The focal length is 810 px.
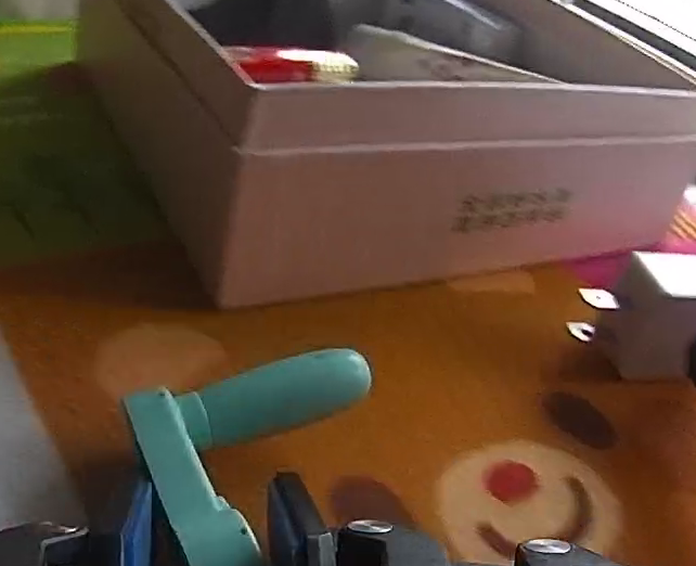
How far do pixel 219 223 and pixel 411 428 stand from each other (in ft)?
0.242

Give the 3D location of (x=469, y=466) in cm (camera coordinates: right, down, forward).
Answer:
(3.1, 4.6, 19.9)

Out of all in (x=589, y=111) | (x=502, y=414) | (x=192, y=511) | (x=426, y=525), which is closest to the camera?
(x=192, y=511)

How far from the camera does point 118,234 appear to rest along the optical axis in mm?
249

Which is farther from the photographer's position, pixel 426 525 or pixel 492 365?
pixel 492 365

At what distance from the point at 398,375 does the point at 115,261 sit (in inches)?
3.58

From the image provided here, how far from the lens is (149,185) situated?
275mm

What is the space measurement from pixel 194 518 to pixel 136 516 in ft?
0.046

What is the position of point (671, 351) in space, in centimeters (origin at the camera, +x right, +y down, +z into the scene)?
(10.2, 2.1, 23.8)

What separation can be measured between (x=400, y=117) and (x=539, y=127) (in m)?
0.053

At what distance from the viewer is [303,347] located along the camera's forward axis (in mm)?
223

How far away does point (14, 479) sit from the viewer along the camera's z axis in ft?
0.538

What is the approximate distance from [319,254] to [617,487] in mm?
106

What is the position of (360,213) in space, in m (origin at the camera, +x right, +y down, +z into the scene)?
(0.004, -0.020, 0.230)

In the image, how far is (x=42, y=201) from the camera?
0.842ft

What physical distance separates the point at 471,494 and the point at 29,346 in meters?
0.118

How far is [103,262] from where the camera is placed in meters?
0.234

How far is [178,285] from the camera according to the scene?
23.4 centimetres

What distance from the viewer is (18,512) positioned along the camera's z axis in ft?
0.514

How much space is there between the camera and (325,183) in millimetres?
217

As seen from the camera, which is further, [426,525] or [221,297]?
[221,297]

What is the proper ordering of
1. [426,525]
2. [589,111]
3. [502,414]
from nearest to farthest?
[426,525], [502,414], [589,111]
